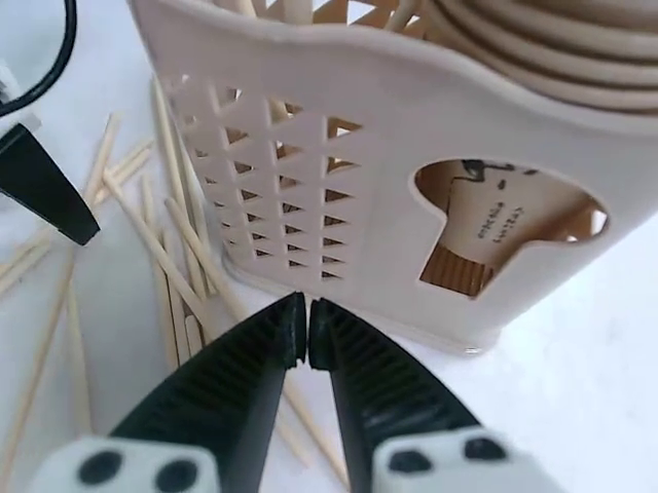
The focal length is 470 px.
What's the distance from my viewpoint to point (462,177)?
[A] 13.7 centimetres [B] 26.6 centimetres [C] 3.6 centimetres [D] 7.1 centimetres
A
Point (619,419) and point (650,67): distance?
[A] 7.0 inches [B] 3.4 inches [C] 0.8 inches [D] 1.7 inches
A
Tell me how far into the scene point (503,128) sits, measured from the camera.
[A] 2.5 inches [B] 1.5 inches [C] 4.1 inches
C
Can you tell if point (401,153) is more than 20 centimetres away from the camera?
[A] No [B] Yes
A
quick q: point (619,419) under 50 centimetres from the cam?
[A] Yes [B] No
A
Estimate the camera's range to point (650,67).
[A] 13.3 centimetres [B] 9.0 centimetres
B
